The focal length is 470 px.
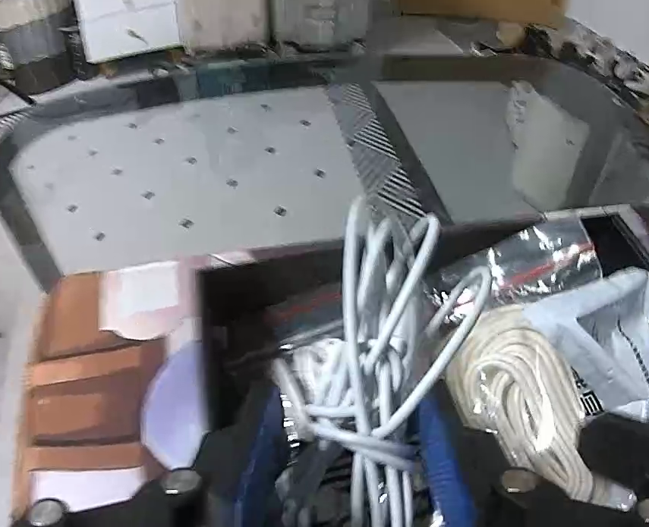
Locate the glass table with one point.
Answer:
(203,163)

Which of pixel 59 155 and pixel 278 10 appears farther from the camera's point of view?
pixel 278 10

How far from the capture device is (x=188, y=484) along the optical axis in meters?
0.073

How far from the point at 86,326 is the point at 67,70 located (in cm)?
161.7

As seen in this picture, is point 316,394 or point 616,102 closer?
point 316,394

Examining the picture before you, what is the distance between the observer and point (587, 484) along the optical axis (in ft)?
0.343

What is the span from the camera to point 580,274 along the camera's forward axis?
0.468 feet

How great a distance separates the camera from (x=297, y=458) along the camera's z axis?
112 millimetres

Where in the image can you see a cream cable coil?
(514,375)

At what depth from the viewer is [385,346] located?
114 millimetres

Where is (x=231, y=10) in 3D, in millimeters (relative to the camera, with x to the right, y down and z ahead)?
(-307, -806, 1316)

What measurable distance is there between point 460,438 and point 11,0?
1.773m

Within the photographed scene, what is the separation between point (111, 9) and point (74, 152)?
3.883 ft

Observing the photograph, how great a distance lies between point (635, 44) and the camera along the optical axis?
1.468 m

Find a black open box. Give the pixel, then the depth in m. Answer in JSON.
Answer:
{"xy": [210, 345], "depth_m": 0.136}

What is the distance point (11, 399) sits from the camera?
0.194 metres

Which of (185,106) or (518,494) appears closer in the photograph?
(518,494)

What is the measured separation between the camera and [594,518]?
0.061m

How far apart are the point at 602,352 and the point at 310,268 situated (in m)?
0.099

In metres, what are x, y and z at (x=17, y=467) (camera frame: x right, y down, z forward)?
(-0.141, 0.091, 0.163)

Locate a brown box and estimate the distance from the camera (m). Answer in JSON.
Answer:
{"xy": [81, 398], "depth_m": 0.190}
